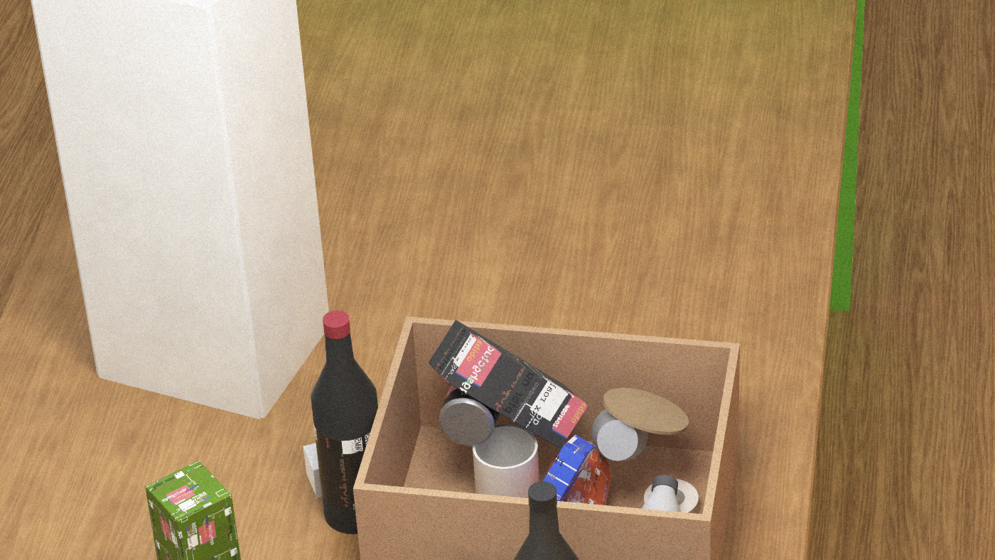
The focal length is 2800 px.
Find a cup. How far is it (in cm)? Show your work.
Pixel: (617, 438)
Edge pixels: (593, 426), (640, 452)
Size in the image = √((640 - 593)² + (452 - 426)²) = 54 px
Actual size ≈ 6.3 cm
Distance from the camera = focal length × actual size / size in the image = 2800 × 6.3 / 54 = 326.7 cm
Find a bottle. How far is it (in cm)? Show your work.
Pixel: (341, 422)
Edge pixels: (313, 417), (372, 426)
Size in the image = √((372 - 313)² + (426 - 417)²) = 60 px
Actual size ≈ 6.8 cm
Distance from the camera = focal length × actual size / size in the image = 2800 × 6.8 / 60 = 317.3 cm
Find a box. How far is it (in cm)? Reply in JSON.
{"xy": [569, 465], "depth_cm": 313.7}
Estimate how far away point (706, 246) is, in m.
3.696
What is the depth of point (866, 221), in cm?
474.9
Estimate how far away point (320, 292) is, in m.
3.550
